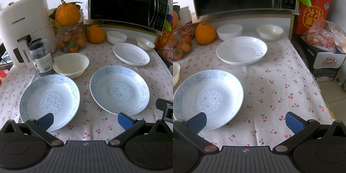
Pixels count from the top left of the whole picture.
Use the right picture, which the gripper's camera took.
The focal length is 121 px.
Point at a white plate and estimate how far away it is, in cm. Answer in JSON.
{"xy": [242, 49], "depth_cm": 44.1}
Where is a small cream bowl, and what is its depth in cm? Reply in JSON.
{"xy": [269, 31], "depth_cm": 51.1}
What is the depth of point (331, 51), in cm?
56.7
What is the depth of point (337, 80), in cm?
72.6
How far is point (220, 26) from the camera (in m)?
0.535
